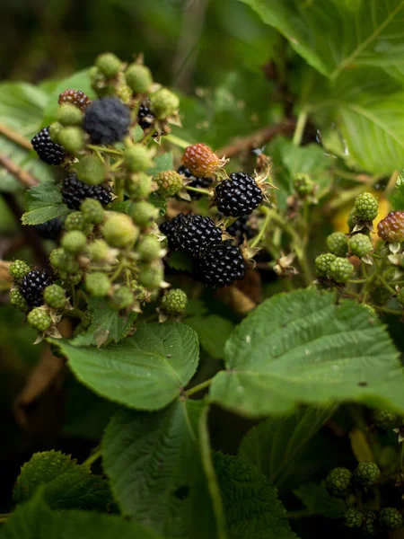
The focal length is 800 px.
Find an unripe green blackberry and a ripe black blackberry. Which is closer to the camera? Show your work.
Unripe green blackberry: pixel (118, 230), depth ≈ 24.1 cm
Ripe black blackberry: pixel (191, 234), depth ≈ 27.7 cm
Comparison: 24.1 < 27.7
Closer: unripe green blackberry
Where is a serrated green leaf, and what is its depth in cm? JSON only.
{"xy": [139, 366], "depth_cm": 26.5}
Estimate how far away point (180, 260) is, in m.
0.29
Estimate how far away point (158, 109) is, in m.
0.26
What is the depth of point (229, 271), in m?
0.29
